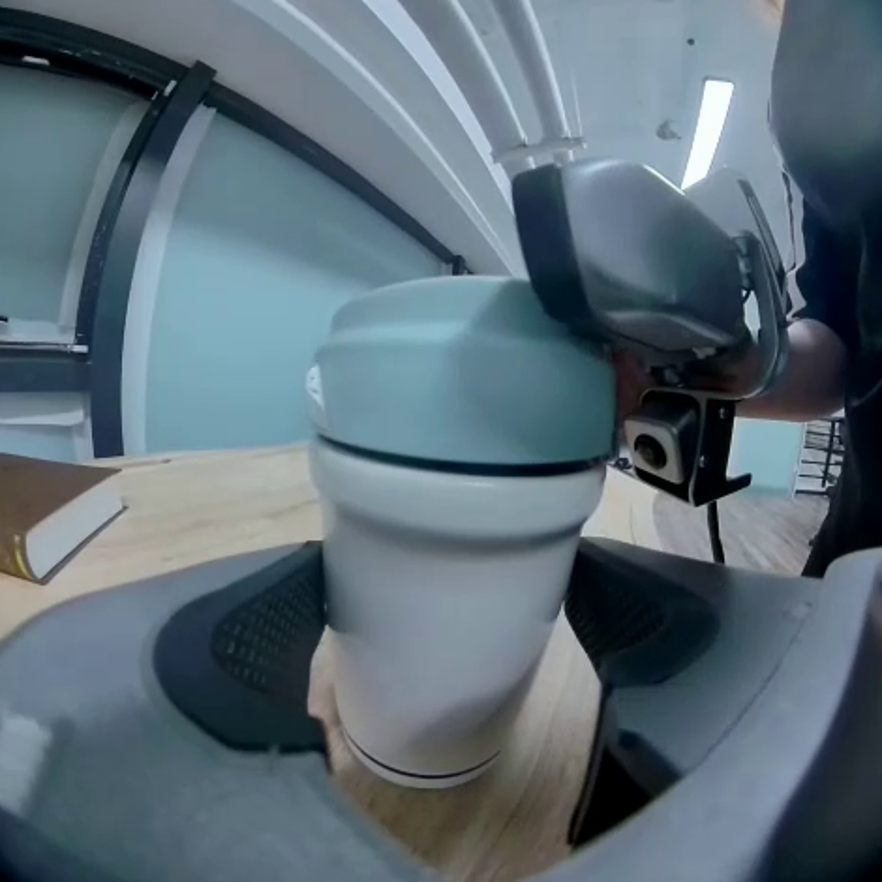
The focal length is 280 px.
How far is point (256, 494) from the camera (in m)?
0.334
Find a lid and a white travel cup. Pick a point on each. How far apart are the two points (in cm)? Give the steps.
Lid: pixel (451, 368), depth: about 4.7 cm
White travel cup: pixel (460, 494), depth: about 4.8 cm
Difference across the image: about 2.2 cm
Depth difference = 4.8 - 4.7 = 0.1 cm
Straight-line distance = sqrt(difference across the image^2 + depth difference^2) = sqrt(2.2^2 + 0.1^2) = 2.2 cm
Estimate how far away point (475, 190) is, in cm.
133.6
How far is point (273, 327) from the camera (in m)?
0.889
